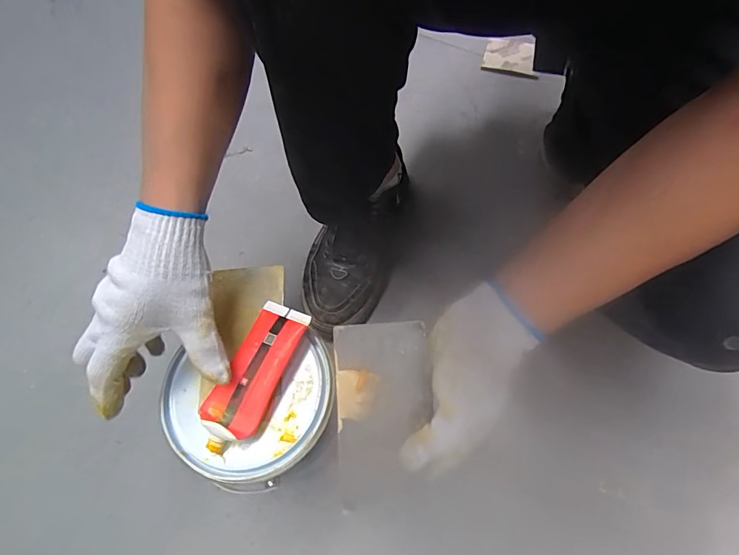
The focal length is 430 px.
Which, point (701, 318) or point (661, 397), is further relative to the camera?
point (661, 397)

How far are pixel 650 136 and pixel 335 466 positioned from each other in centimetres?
43.9

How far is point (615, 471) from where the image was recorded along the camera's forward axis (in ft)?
1.597

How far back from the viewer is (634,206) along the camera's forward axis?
0.280m

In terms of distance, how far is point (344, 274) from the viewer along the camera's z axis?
21.61 inches

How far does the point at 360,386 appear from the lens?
31.5 centimetres

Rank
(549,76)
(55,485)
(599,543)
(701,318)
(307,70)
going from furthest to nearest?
(549,76) → (55,485) → (599,543) → (307,70) → (701,318)

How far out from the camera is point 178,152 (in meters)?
0.340

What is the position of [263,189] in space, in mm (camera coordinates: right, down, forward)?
(-164, -136, 669)

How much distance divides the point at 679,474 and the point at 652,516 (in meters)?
0.059

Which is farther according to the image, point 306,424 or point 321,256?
point 321,256

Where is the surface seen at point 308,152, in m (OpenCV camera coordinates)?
(-0.056, -0.114, 0.394)

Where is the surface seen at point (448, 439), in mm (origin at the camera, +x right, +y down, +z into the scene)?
(57, 116, 310)

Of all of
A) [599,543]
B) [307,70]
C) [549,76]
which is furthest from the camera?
[549,76]

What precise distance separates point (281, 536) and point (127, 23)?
1151mm

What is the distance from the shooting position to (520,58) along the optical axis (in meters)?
0.757

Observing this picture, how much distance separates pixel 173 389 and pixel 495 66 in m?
0.724

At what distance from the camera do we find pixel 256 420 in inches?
14.32

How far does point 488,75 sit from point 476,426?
65.9cm

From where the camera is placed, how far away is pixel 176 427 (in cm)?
37.8

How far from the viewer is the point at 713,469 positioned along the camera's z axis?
481 mm

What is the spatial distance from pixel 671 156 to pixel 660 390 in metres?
0.358

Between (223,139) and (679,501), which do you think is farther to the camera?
(679,501)
